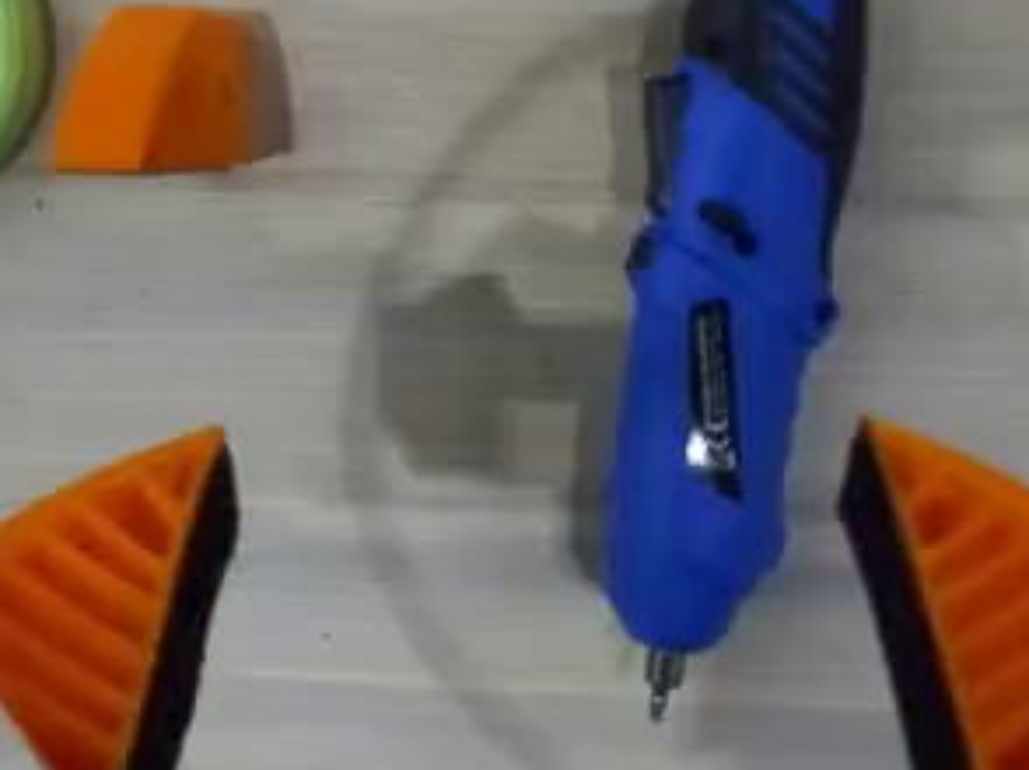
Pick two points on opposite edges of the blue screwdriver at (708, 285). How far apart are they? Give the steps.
True size: about 5.1 cm
Opposite edges: (630, 277), (832, 298)
Size in pixels = sqrt((832 - 630)^2 + (298 - 277)^2) = 203 px
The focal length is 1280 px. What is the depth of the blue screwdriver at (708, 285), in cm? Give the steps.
Depth = focal length * true size / size in pixels = 1280 * 5.1 / 203 = 32.2 cm
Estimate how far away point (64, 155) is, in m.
0.273
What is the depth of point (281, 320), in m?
0.365
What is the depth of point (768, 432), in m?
0.325
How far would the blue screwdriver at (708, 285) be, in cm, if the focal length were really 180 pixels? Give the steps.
Depth = focal length * true size / size in pixels = 180 * 5.1 / 203 = 4.5 cm
